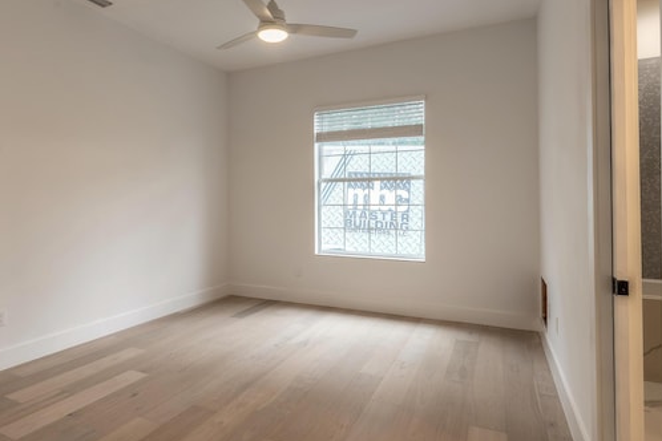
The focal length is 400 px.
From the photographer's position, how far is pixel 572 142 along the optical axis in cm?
213

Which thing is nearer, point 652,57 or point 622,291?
point 622,291

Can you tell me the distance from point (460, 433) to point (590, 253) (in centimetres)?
114

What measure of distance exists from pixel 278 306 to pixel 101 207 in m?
2.16

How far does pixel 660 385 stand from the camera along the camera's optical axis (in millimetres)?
2806

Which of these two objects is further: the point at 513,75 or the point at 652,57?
the point at 513,75

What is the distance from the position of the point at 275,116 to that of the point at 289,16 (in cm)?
144

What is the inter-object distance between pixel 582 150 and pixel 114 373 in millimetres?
3101

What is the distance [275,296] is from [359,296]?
1052 millimetres

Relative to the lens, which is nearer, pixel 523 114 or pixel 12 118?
pixel 12 118

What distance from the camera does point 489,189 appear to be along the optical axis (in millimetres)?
3993

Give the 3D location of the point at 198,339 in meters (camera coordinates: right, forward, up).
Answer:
(-1.16, 3.49, -1.03)

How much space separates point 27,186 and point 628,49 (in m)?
3.66

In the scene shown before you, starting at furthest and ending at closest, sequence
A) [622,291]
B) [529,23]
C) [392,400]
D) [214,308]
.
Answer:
[214,308] → [529,23] → [392,400] → [622,291]

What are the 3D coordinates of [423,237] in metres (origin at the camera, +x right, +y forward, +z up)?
(0.95, 4.32, -0.16)

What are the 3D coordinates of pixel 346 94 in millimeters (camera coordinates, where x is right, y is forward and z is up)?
(160, 4469, 1416)

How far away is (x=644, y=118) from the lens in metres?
2.80

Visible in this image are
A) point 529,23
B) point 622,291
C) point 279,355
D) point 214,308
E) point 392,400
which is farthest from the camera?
point 214,308

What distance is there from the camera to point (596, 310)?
1715mm

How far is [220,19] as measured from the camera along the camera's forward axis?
138 inches

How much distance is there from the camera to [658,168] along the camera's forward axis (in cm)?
271

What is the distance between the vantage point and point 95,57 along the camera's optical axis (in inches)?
130

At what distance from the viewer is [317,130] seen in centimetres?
467
